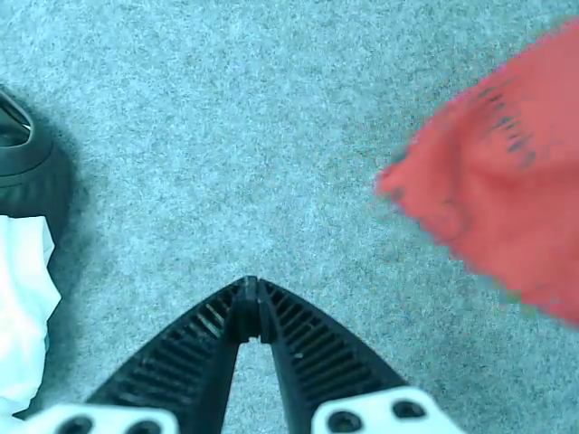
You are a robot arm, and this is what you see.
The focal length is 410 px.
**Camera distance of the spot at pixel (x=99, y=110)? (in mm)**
288 millimeters.

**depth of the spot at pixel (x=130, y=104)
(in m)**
0.287 meters.

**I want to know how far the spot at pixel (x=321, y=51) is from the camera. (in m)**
0.283 meters.

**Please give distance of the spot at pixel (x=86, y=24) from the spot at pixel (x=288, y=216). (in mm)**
196 millimeters.

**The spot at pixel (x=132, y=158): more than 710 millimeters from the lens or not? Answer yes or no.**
No.

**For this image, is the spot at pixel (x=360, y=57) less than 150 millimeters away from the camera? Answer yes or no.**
No.

